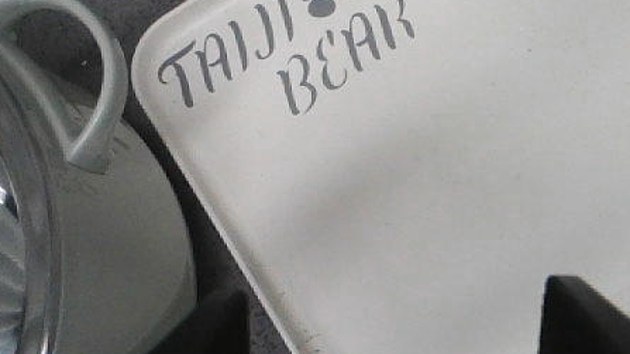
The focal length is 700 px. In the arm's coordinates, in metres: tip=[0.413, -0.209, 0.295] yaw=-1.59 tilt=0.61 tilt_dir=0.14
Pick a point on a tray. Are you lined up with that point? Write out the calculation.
Tray: at (502, 74)
Spot straight below the gripper: (428, 316)
Error right in the image ≈ 0.039 m
Error up in the image ≈ 0.122 m
Image right, in the arm's axes = (cos(yaw), sin(yaw)) = (cos(-1.59), sin(-1.59)) = (-0.019, -1.000)
Image up, in the arm's axes = (-sin(yaw), cos(yaw)) = (1.000, -0.019)
Move = error right × image right + error up × image up = 0.039 × (-0.019, -1.000) + 0.122 × (1.000, -0.019) = (0.121, -0.041) m
Target = tip + move = (0.413, -0.209) + (0.121, -0.041) = (0.534, -0.250) m
Length of the move = √(0.121² + (-0.041)²) = 0.128 m
Lined up (within 0.02 m)? 0.128 ≥ 0.02, so no
